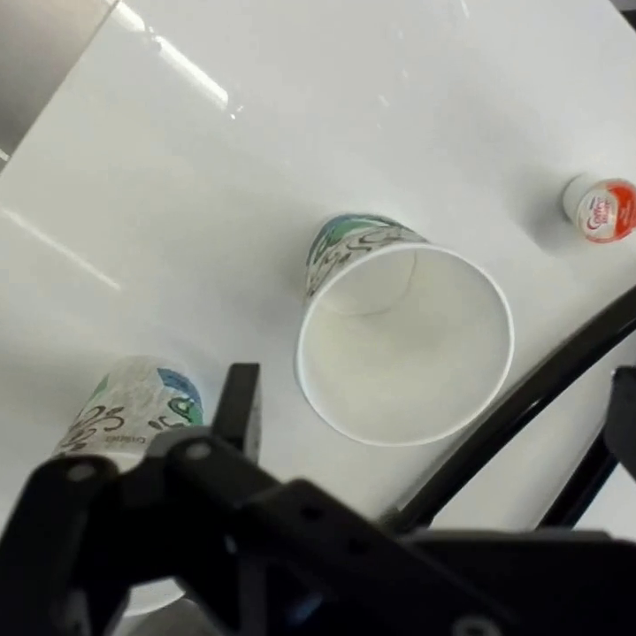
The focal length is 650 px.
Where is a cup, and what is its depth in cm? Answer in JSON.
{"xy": [406, 334], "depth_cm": 34.4}
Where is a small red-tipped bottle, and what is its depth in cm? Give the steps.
Location: (610, 213)
Opposite edges: (577, 177), (630, 233)
Apparent span = sqrt((630 - 577)**2 + (233 - 177)**2) = 77 px
Real span ~ 4.0 cm
Depth = focal length * real span / apparent span = 650 * 4.0 / 77 = 33.8 cm
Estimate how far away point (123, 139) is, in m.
0.33
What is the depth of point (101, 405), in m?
0.31
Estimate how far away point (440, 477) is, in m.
0.40
